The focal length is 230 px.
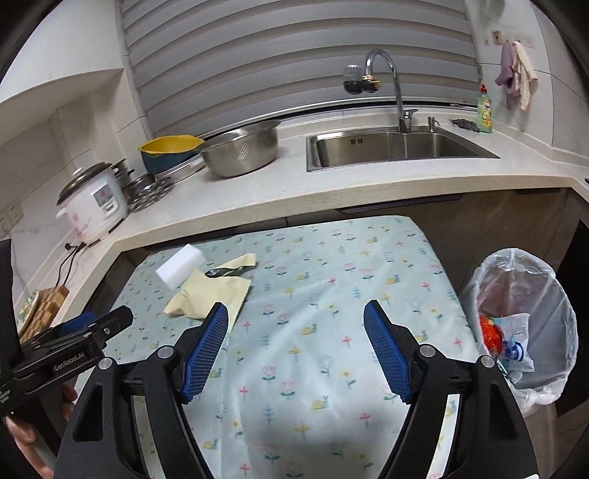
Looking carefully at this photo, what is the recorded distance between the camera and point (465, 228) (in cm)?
45.8

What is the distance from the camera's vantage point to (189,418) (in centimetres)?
19.7

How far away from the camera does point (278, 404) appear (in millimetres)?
203

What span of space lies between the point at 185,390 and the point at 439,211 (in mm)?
535

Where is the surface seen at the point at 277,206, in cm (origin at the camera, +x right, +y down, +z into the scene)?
(-3.6, -8.0, 43.8)

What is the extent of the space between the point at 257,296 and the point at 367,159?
72.3 cm

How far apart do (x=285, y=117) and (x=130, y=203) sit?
709mm

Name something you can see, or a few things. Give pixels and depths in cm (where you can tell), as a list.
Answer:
- white bag (522, 320)
- wrapper (209, 294): 31.6 cm
- sponge (180, 266): 40.5 cm

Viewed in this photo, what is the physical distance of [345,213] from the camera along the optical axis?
1.447 feet

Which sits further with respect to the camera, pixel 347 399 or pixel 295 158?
pixel 295 158

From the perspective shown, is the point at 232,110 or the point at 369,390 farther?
the point at 232,110

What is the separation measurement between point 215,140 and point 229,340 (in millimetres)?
639

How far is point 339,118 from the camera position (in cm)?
80.7

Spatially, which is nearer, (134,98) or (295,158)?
(295,158)

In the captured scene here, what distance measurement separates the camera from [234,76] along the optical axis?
2.412ft

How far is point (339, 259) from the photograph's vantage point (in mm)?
360

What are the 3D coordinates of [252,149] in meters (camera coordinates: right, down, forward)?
(-0.115, -0.261, 0.564)

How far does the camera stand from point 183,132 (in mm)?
883
